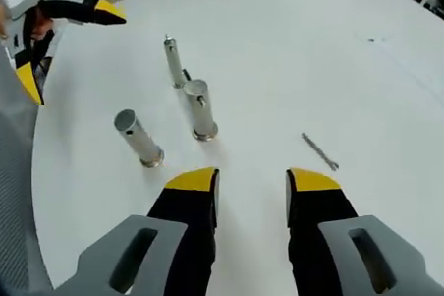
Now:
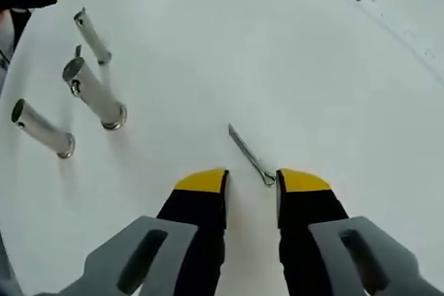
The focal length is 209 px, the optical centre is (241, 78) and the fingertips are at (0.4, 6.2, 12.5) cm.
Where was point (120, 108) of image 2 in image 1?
[213, 125]
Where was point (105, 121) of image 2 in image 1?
[203, 133]
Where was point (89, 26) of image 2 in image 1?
[176, 52]
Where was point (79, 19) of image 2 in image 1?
[169, 45]
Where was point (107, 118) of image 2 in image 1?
[205, 131]
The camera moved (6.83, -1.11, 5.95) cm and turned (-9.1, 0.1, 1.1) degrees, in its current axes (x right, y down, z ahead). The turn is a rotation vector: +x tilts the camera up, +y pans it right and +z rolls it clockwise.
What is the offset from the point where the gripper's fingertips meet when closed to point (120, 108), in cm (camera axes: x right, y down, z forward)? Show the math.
In image 1: (213, 125)
Lens distortion: too large to triangulate
Depth by eye ≈ 14.8 cm
Right of the camera ≈ -9.9 cm
Down from the camera ≈ 2.5 cm
Offset = (right, down, depth) - fingertips = (-9.9, 2.5, 14.8) - (0.4, 6.2, 12.5) = (-10.3, -3.7, 2.3) cm
Between the fingers? no
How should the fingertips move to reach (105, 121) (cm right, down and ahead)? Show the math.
In image 1: (203, 133)
Lens distortion: too large to triangulate
Depth by eye ≈ 13.8 cm
Right of the camera ≈ -10.9 cm
Down from the camera ≈ 3.5 cm
Offset = (right, down, depth) - fingertips = (-10.9, 3.5, 13.8) - (0.4, 6.2, 12.5) = (-11.3, -2.7, 1.3) cm
Between the fingers? no
